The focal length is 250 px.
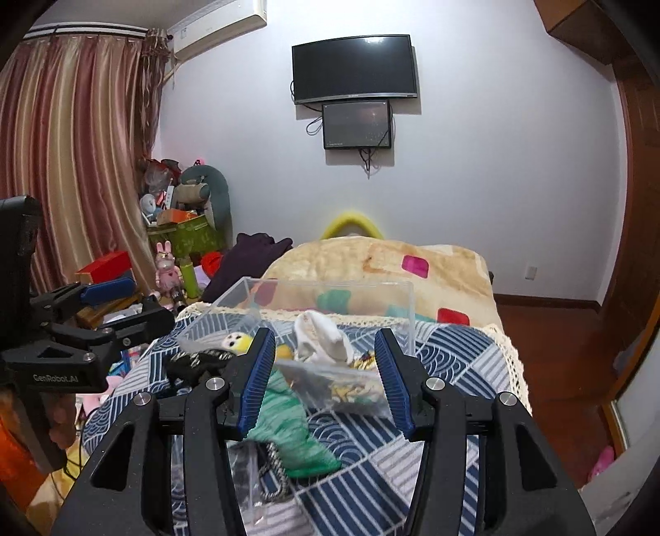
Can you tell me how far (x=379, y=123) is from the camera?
119.9cm

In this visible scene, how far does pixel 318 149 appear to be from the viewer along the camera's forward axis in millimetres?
1431

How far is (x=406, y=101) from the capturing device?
115.4 centimetres

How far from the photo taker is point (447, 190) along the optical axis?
131.2cm

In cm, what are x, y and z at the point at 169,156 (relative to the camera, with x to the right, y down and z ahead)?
(-130.1, -99.9, 171.8)

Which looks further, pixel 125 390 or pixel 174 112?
pixel 174 112

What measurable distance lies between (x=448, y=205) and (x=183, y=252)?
1650mm

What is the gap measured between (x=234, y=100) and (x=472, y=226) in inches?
70.24

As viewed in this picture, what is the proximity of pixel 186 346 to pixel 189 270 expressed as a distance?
878 millimetres

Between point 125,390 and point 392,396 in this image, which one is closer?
point 392,396

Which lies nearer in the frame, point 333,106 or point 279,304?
point 279,304

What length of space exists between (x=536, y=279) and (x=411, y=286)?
1710 millimetres

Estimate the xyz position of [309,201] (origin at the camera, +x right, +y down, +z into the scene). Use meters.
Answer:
(-0.083, -0.467, 1.590)

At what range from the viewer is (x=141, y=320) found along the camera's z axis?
0.124 m

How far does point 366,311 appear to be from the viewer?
0.357 m

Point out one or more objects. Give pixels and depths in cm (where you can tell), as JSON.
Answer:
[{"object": "clear plastic box", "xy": [406, 305]}, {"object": "white sock", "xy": [322, 336], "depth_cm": 24.7}, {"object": "beige blanket", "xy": [384, 264], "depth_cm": 74.3}, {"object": "black patterned cloth", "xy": [198, 359], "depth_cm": 19.0}, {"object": "green striped cloth", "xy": [289, 429], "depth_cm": 17.5}, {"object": "yellow plush doll", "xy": [236, 341], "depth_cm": 29.5}]

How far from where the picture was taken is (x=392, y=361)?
0.305 ft

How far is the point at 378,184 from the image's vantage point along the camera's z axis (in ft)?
4.684
